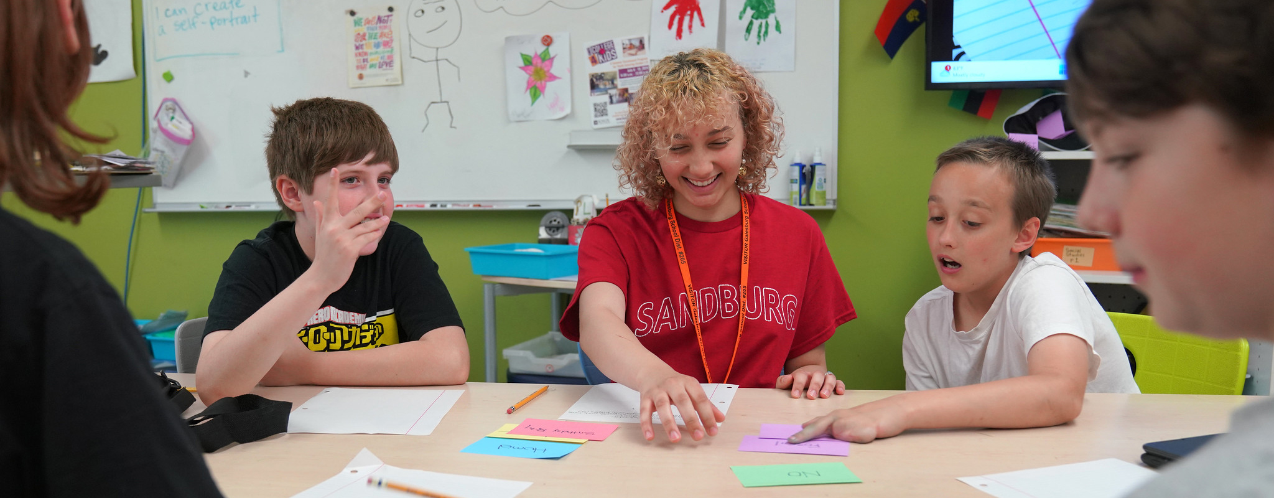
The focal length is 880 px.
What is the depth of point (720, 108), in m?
1.368
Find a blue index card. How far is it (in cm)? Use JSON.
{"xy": [520, 447], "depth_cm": 98.1}
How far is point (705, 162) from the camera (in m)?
1.378
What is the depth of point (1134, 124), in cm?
50.6
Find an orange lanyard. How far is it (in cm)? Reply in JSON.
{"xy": [691, 286], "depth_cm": 142.3}
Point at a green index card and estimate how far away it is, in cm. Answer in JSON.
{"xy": [794, 474], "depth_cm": 88.4}
